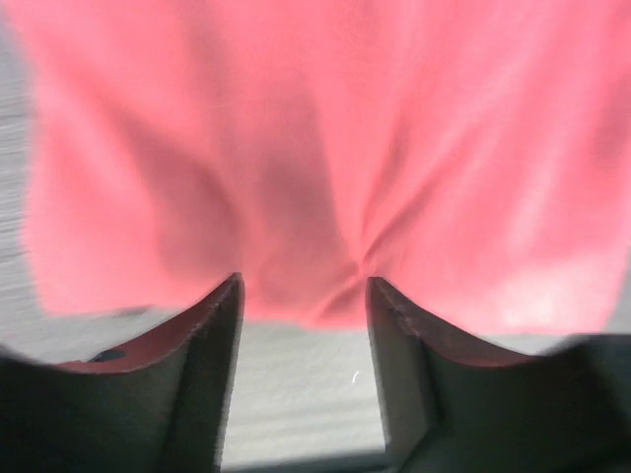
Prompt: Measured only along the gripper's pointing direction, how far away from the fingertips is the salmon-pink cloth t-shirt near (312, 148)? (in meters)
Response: 0.071

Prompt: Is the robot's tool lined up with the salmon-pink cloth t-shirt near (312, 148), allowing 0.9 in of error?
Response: Yep

